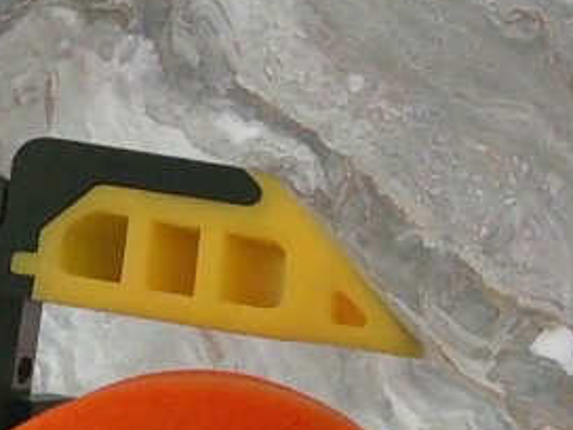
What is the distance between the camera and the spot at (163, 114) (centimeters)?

Looks like 54.8 centimeters.

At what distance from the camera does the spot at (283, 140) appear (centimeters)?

It's 49.0 centimeters away.

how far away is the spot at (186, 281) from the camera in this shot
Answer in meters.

The spot at (186, 281) sits about 0.129 meters away.

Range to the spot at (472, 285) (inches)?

Its depth is about 16.1 inches.

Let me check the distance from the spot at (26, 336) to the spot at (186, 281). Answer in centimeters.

Somewhere around 4.3 centimeters.

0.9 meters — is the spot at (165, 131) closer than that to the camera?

yep

